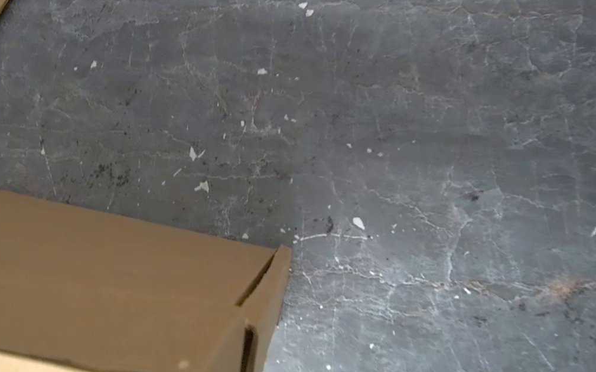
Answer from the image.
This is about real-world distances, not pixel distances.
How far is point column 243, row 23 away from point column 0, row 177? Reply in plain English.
My estimate is 228 millimeters.
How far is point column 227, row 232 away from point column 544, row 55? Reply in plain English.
My estimate is 231 millimeters.
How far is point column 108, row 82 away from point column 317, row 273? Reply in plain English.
My estimate is 211 millimeters.
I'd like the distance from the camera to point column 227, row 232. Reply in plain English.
Roughly 279 millimeters from the viewpoint.
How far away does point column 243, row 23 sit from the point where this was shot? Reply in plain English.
Maybe 299 millimeters.
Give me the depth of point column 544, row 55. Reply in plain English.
It's 291 millimeters away.
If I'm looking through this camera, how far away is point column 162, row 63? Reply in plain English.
Its depth is about 297 millimeters.
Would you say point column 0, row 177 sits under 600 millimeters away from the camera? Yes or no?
Yes.
